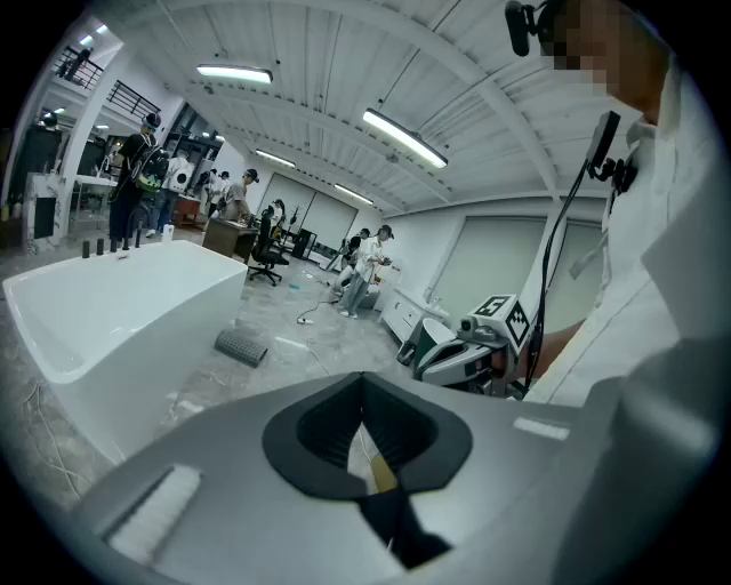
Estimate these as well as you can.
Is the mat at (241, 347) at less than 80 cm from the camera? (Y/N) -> N
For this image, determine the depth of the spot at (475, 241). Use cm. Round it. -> ~248 cm
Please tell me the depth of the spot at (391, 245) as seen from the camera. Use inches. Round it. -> ~190 in
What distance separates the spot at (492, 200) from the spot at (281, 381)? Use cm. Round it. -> ~361 cm
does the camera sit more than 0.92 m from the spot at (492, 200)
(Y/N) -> Y
